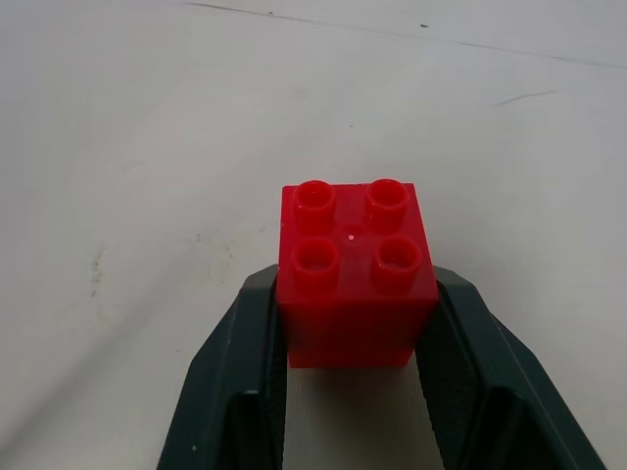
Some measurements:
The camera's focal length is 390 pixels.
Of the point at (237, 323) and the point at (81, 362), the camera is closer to the point at (237, 323).
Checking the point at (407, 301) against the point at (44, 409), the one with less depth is the point at (407, 301).
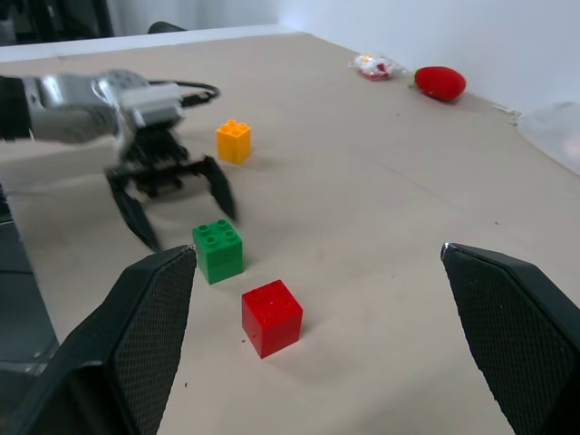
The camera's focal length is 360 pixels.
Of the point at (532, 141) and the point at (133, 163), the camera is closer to the point at (133, 163).
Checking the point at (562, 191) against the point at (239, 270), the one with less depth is the point at (239, 270).
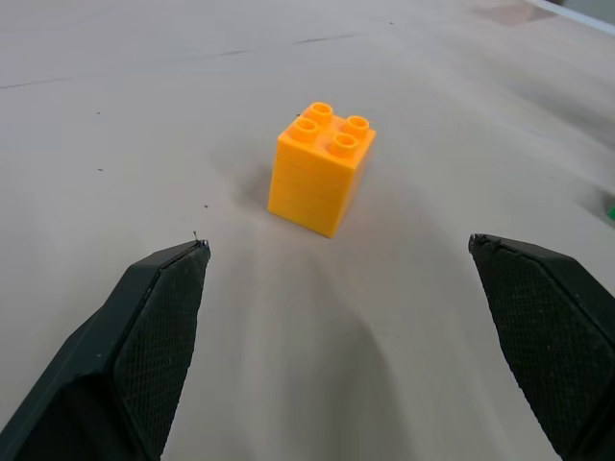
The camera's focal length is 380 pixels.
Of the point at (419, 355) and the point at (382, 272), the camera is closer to the point at (419, 355).
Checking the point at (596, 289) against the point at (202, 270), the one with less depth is the point at (596, 289).
